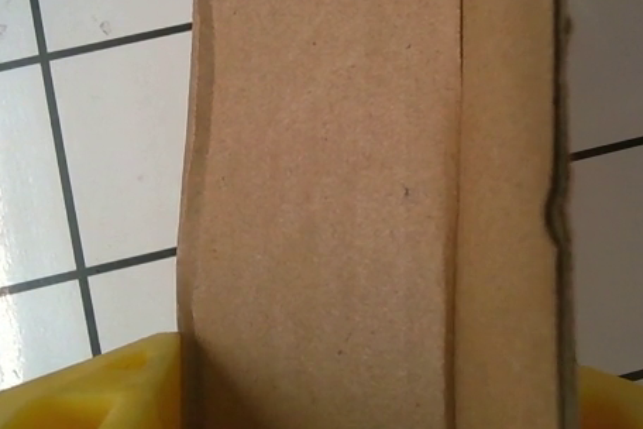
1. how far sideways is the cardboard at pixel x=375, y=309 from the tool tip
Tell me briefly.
8 mm to the right.
